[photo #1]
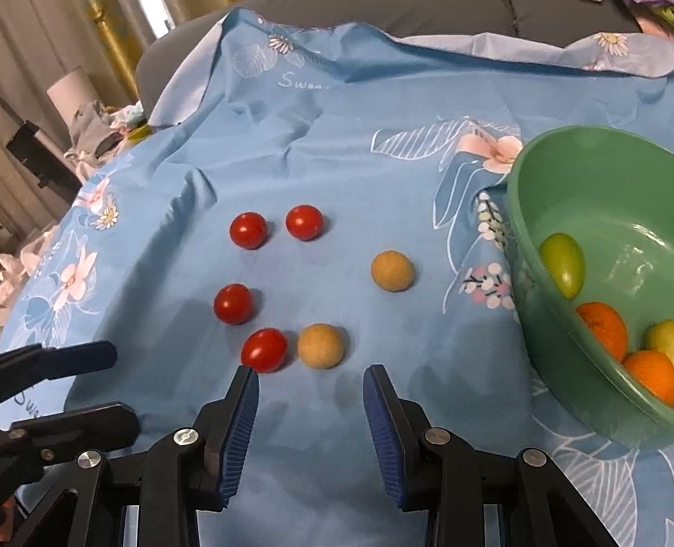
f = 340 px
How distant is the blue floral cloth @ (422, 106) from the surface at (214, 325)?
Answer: 0.349 metres
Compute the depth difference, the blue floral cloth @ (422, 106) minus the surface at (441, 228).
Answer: 0.131 metres
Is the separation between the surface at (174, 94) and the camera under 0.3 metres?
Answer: nope
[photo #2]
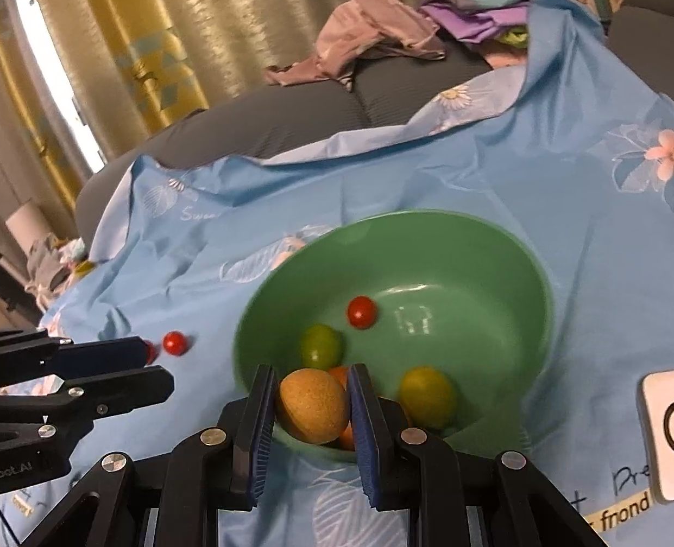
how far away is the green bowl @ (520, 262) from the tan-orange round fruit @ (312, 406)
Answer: 0.171 metres
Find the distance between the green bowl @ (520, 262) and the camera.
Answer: 0.199 metres
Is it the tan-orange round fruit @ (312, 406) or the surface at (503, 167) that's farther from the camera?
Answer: the surface at (503, 167)
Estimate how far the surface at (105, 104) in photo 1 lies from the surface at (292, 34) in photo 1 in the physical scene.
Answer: 1.035 metres
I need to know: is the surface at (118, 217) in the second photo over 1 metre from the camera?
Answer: nope
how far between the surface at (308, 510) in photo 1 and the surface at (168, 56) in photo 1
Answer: 0.771 metres
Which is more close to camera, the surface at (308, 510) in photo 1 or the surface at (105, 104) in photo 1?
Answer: the surface at (308, 510) in photo 1
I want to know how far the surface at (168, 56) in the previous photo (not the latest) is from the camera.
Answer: 0.526 metres
